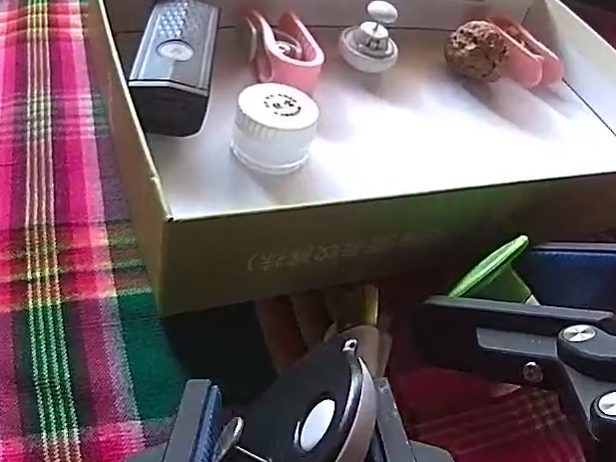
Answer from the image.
### the white cap located at (x=277, y=119), width
I need it in mm. Just the number.
26

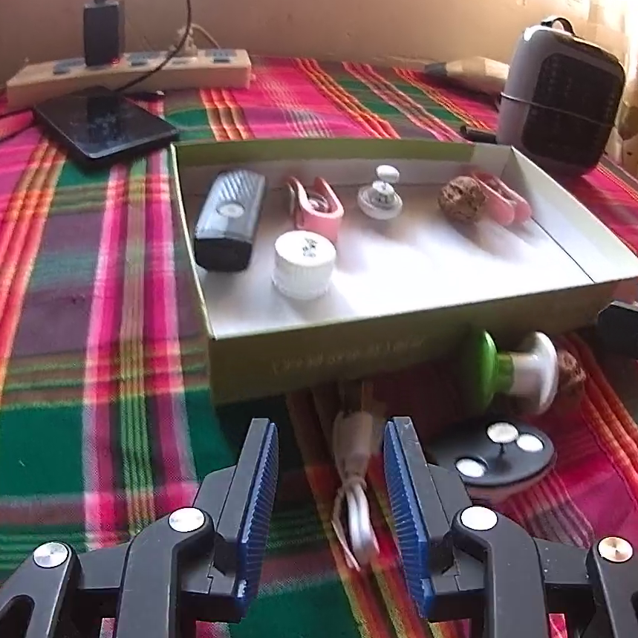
### the white bottle cap located at (x=302, y=271), width
I need it in mm. Just the number.
26

